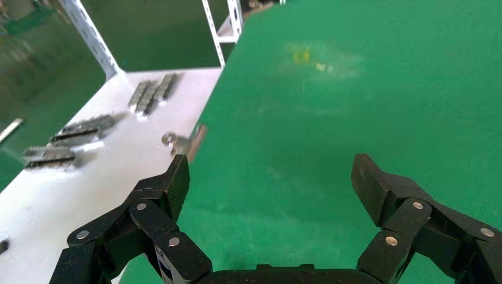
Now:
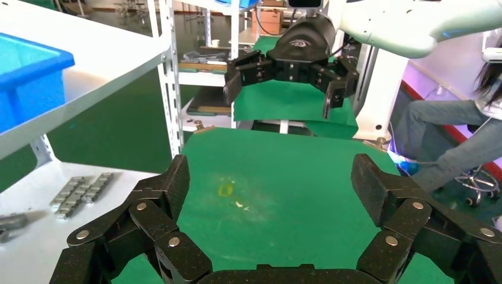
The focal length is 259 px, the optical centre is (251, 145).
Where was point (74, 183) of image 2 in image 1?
[143, 86]
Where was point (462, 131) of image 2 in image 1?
out of view
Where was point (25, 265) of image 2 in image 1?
[124, 153]
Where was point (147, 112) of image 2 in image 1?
[190, 38]
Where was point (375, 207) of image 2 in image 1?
on the gripper
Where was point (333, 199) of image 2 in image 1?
[438, 45]
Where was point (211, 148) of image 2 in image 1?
[273, 23]
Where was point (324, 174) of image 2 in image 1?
[419, 24]
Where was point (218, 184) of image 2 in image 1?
[292, 52]
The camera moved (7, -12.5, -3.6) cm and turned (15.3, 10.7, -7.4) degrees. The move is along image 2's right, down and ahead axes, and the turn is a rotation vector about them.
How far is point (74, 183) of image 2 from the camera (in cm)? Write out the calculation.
In image 1: (143, 86)
Lens distortion: small
Corrected for the turn = (143, 86) rotated by (-15.3, -10.7, 7.4) degrees = (90, 136)
Shift in y = 136 - 183 = -47 px
Pixels from centre = 136 - 145 = -9 px
Depth = (focal length · move down - pixels from centre · move ahead) / shift = (259 · (-12.5) - (-9) · (-3.6)) / (-47) = (-3237.5 - 32.4) / (-47) = -3269.9 / (-47) = 69.6 cm
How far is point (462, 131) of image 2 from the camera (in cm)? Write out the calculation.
In image 1: out of view, so can't triangulate
Estimated depth ≈ 224.8 cm
